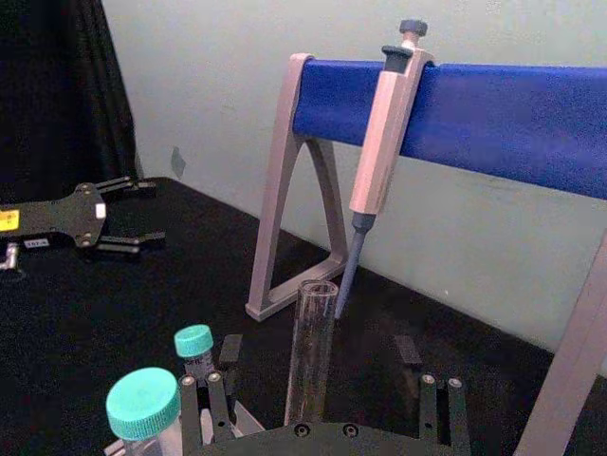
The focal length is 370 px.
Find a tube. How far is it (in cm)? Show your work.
Location: (312, 352)
Endpoints: (292, 351), (329, 355)
Apparent size = √((329 − 292)² + (355 − 351)²) = 37 px
Real size ≈ 1.6 cm
Depth = focal length × real size ÷ apparent size = 370 × 1.6 ÷ 37 = 16.0 cm
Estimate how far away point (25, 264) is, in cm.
52.8
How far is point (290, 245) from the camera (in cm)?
57.5
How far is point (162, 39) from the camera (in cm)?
70.5
